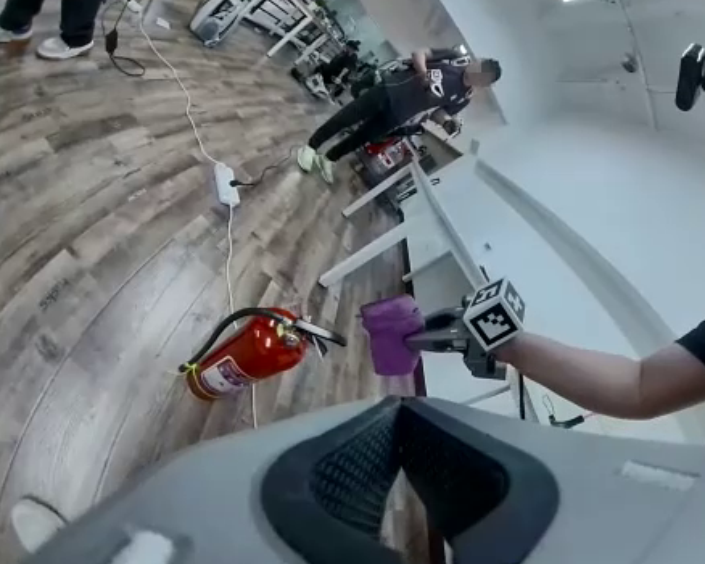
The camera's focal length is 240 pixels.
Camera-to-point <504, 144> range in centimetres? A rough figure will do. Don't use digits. two hundred sixty-four centimetres
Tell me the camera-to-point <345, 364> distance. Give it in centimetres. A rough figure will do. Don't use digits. one hundred eighteen centimetres
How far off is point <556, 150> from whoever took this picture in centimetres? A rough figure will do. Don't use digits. one hundred eighty-four centimetres
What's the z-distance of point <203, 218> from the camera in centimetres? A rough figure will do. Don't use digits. ninety-one centimetres
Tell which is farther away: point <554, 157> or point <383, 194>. point <383, 194>
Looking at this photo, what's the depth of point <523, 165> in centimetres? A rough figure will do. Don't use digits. two hundred nine centimetres
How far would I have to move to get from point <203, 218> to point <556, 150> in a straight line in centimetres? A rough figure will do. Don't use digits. three hundred nine centimetres
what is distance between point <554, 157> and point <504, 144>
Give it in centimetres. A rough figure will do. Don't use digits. one hundred three centimetres
